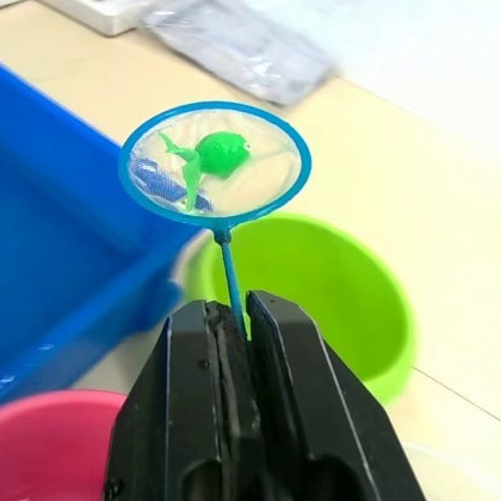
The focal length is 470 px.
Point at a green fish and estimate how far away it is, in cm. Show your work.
Pixel: (221, 152)
Endpoints: (183, 169), (248, 146)
Span in pixels = √((248 − 183)² + (169 − 146)²) = 69 px
Physical span ≈ 2.8 cm
Depth = focal length × physical span ÷ span in pixels = 470 × 2.8 ÷ 69 = 19.1 cm
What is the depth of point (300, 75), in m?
0.58
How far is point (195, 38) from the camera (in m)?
0.57
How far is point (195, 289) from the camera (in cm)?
23.0
